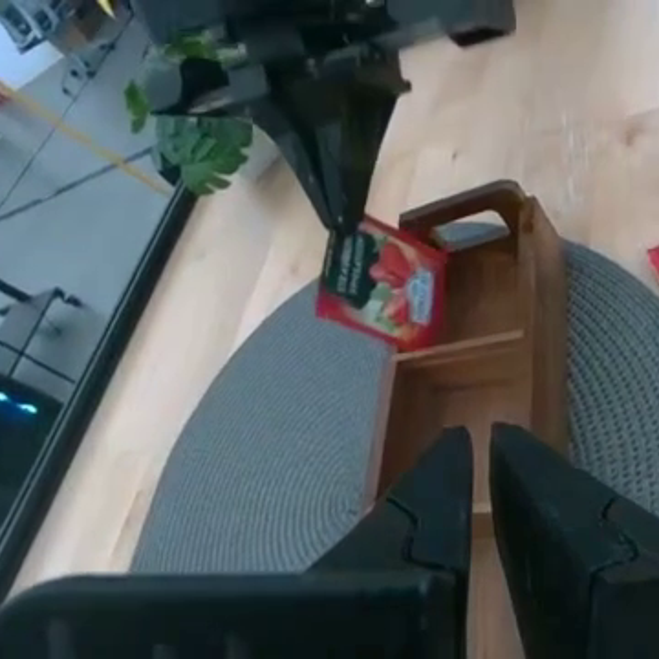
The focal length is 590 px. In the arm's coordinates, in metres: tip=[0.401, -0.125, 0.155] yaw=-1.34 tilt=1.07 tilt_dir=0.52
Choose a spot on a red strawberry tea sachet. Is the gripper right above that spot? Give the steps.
Red strawberry tea sachet: at (383, 286)
Where the gripper would land: (641, 616)
Error right in the image ~ -0.082 m
Error up in the image ~ 0.152 m
Image right, in the arm's axes = (cos(yaw), sin(yaw)) = (cos(-1.34), sin(-1.34)) = (0.229, -0.973)
Image up, in the arm's axes = (-sin(yaw), cos(yaw)) = (0.973, 0.229)
Move = error right * image right + error up * image up = -0.082 * (0.229, -0.973) + 0.152 * (0.973, 0.229) = (0.129, 0.115) m
Goal = tip + move = (0.401, -0.125) + (0.129, 0.115) = (0.530, -0.010) m
Length of the move = sqrt(0.129**2 + 0.115**2) = 0.173 m
Lined up (within 0.02 m)? 0.173 >= 0.02, so no
